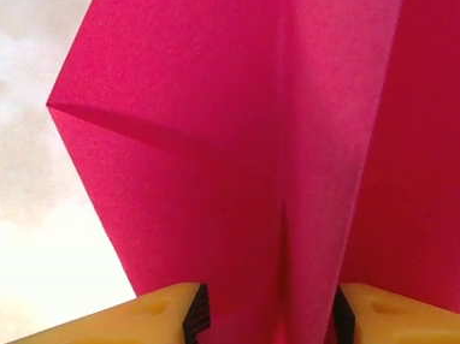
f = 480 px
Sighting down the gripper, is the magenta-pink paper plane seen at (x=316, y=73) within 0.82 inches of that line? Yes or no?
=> No
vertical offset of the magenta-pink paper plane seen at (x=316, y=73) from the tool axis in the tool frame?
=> 1.6 inches up
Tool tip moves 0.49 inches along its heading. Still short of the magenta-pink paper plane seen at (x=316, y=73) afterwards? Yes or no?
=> Yes
